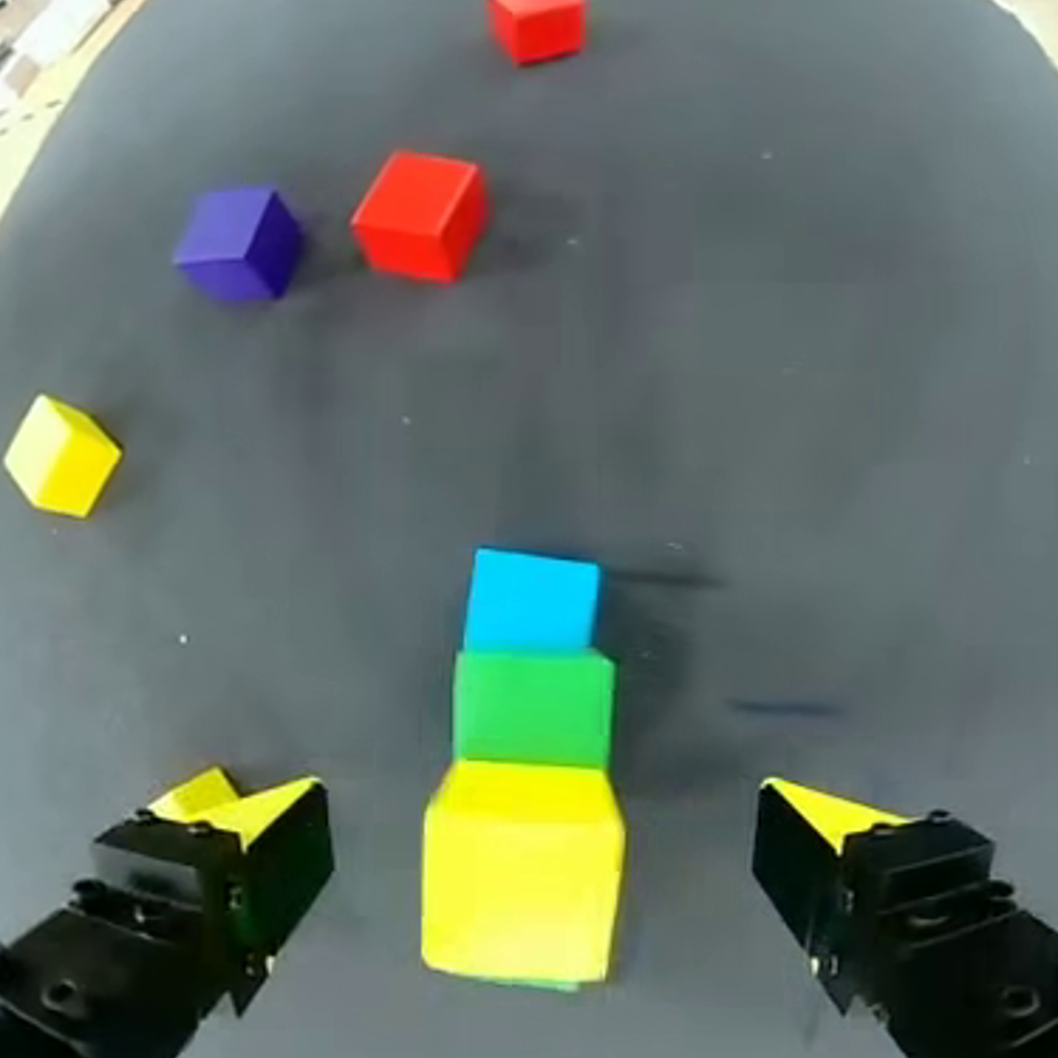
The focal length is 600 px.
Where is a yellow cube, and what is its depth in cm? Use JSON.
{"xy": [57, 459], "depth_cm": 14.4}
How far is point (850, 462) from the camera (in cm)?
17.3
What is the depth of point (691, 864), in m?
0.167
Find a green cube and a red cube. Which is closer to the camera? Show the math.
Green cube: at (524, 705), depth ≈ 11.3 cm
Red cube: at (417, 224), depth ≈ 14.9 cm
Compare the depths: 11.3 < 14.9
Closer to the camera: green cube
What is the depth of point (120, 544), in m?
0.171
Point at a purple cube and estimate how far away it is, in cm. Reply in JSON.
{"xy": [241, 244], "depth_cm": 14.7}
